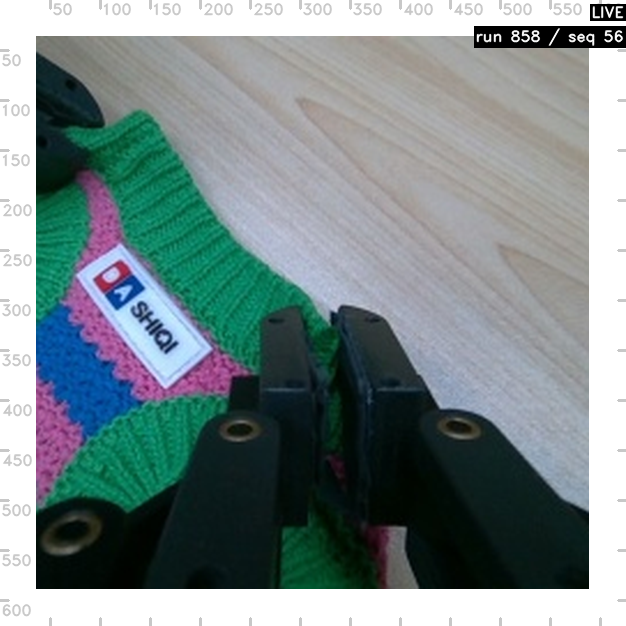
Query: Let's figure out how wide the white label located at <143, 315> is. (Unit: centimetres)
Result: 1.3
